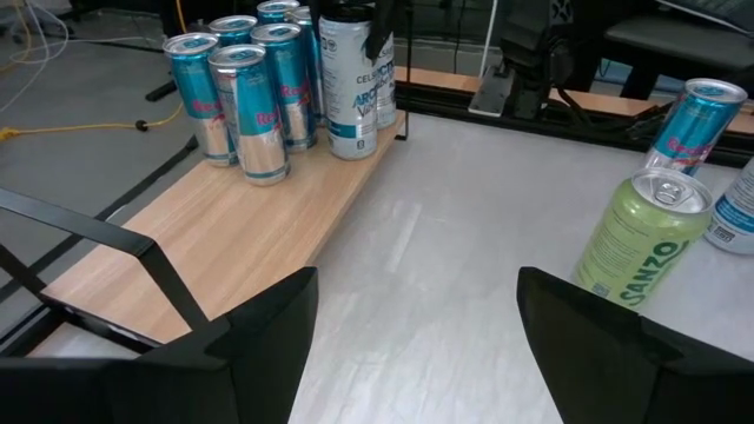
Which gripper-frame move puts the fingers right at the white can at (349,78)?
=> left by 4.2 centimetres, up by 5.4 centimetres and forward by 30.6 centimetres
